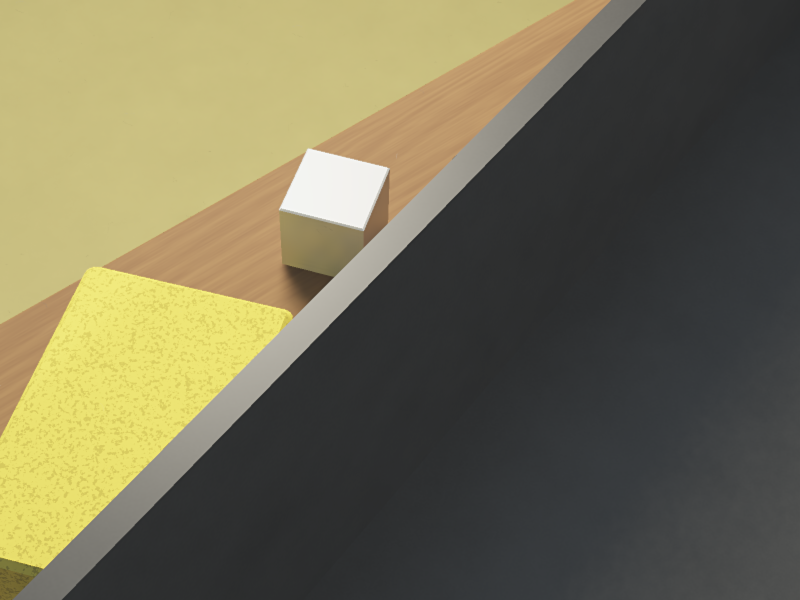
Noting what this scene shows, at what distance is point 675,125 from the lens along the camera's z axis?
0.491 m

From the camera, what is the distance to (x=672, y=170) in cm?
51.9

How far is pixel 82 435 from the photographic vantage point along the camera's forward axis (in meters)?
0.400

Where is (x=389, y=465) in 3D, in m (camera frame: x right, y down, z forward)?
(-0.003, 0.048, 0.417)

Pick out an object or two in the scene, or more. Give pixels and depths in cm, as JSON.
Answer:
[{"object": "cube", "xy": [332, 211], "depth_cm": 46.9}]

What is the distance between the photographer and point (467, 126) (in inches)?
21.01

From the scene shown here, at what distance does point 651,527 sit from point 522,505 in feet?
0.127

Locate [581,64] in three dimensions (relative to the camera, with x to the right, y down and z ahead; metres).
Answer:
(0.048, -0.062, 0.382)

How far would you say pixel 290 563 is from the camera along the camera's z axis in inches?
15.28

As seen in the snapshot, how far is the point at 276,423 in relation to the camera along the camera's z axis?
1.085 feet

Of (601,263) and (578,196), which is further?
(601,263)

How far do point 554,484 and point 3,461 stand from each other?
0.162 metres

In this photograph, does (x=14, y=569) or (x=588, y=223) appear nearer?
(x=14, y=569)

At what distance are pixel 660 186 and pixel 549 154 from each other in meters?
0.129

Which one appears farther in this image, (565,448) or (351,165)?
(351,165)

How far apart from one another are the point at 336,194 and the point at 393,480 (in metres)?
0.101

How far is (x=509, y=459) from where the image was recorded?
0.444 meters

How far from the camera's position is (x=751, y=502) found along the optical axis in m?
0.437
